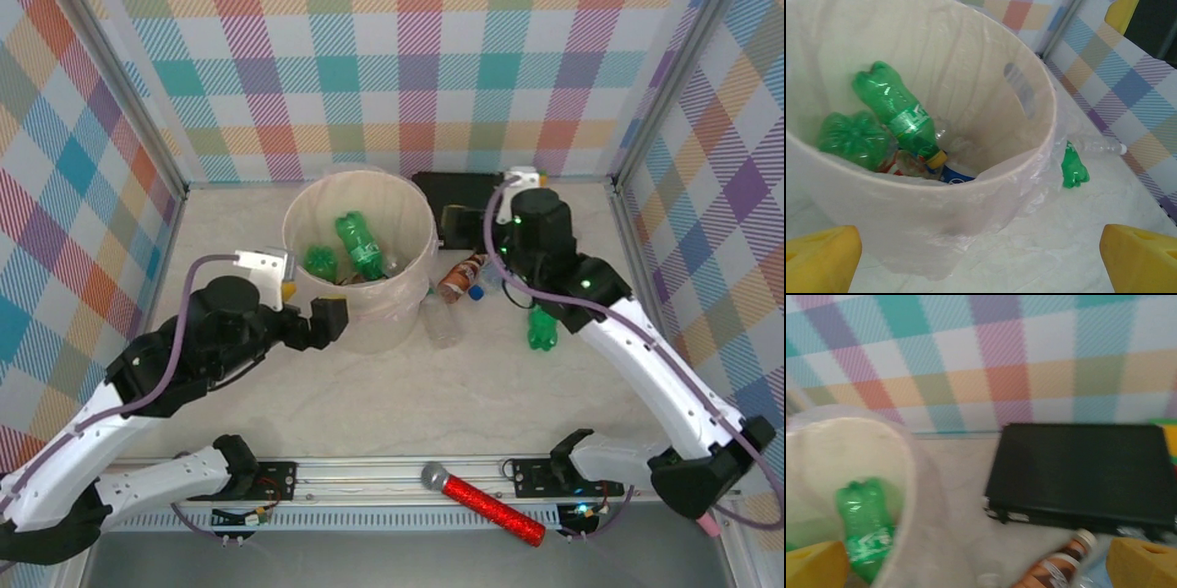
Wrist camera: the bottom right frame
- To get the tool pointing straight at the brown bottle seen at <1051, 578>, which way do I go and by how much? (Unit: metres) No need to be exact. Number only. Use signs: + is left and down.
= [-0.11, +0.23]
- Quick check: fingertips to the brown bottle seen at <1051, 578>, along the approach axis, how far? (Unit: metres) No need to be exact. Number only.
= 0.18
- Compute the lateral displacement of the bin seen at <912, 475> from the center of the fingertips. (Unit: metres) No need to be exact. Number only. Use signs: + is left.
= +0.05
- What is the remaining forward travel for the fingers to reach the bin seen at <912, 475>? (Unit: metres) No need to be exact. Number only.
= 0.11
